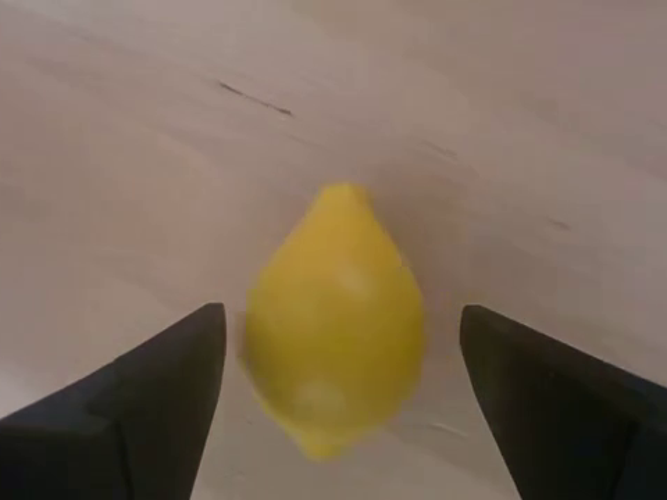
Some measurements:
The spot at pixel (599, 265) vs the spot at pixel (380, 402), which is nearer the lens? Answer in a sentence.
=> In the comparison between the spot at pixel (599, 265) and the spot at pixel (380, 402), the closer to the camera is the spot at pixel (380, 402).
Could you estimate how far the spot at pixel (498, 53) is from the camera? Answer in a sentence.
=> Along the camera's viewing axis, the spot at pixel (498, 53) is 11.7cm out.
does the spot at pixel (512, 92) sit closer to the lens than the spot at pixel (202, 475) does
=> yes
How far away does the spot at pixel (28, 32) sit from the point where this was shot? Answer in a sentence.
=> Seen from the camera, the spot at pixel (28, 32) lies at a depth of 13.5cm.
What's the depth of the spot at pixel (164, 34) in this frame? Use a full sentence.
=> The distance from the camera to the spot at pixel (164, 34) comes out to 12.9cm.
